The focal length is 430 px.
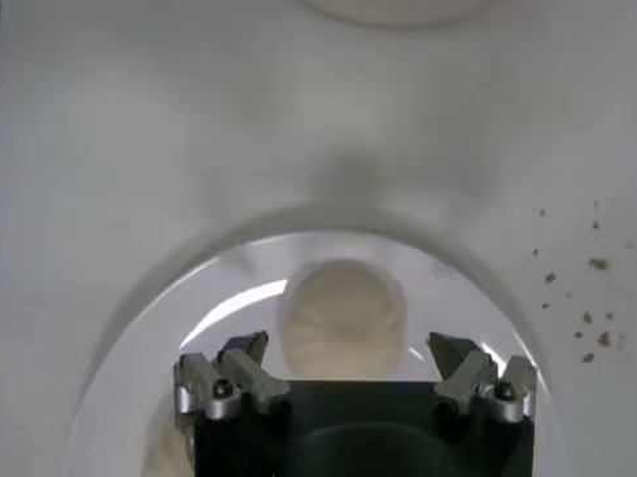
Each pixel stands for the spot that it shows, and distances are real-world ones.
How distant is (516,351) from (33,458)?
0.33 meters

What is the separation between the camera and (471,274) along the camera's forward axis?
12.21 inches

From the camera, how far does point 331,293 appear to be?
0.29m

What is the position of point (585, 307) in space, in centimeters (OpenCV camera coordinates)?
(20.1, 5.2, 31.2)

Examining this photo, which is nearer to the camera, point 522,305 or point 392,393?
point 392,393

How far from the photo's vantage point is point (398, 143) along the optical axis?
1.051ft

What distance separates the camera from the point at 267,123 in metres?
0.32

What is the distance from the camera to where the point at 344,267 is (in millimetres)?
292

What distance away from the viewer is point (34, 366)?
0.29m

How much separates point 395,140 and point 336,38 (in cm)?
9.3

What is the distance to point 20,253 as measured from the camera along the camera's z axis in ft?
0.97

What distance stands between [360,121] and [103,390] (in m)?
0.25

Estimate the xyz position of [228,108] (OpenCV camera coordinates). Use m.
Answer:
(-0.066, -0.097, 0.317)

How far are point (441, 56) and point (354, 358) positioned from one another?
240 mm

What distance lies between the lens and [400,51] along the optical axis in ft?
1.08

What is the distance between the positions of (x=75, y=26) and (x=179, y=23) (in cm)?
7.6

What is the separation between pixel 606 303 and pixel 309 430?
0.924ft

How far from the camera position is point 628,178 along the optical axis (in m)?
0.33

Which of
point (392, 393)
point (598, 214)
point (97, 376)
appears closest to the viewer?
point (392, 393)

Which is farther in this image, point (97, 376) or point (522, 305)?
point (522, 305)

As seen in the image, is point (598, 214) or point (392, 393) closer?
point (392, 393)

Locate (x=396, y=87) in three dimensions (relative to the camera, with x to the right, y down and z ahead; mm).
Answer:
(60, -116, 326)

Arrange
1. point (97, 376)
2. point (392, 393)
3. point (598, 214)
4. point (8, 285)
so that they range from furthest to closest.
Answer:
point (598, 214)
point (8, 285)
point (97, 376)
point (392, 393)
